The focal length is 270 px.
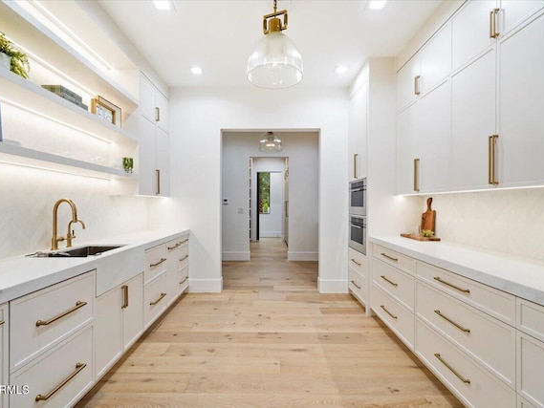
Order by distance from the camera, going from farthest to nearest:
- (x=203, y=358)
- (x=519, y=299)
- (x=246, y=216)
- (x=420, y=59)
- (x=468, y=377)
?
(x=246, y=216)
(x=420, y=59)
(x=203, y=358)
(x=468, y=377)
(x=519, y=299)

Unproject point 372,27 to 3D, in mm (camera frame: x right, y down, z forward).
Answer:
(923, -1630, 2555)

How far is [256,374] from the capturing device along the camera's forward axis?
200cm

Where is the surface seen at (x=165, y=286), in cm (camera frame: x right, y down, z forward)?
(-114, 88, 292)

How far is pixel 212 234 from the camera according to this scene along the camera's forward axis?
3.78 meters

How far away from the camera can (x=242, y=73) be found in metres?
3.37

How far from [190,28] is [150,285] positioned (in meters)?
2.41

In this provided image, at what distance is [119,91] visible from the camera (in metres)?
2.47

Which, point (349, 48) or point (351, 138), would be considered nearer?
point (349, 48)

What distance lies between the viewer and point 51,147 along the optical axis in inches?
81.2

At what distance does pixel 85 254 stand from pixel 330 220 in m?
2.83

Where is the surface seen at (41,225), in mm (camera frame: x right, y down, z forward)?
(-1664, 151, 1946)

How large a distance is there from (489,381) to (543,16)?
6.02 feet

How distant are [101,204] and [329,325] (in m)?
2.57

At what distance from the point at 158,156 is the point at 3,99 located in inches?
67.0

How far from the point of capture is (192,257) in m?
3.78

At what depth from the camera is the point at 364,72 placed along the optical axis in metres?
3.22

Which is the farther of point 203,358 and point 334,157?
point 334,157

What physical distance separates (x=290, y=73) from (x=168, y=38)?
56.7 inches

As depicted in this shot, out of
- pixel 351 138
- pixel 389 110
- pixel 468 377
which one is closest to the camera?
pixel 468 377

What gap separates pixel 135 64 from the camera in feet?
9.14

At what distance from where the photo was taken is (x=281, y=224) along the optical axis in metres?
10.0
